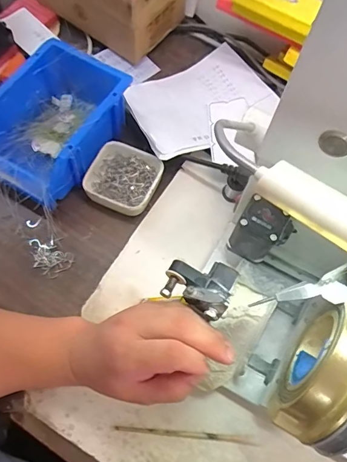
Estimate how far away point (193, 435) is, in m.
0.404
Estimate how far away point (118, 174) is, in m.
0.477
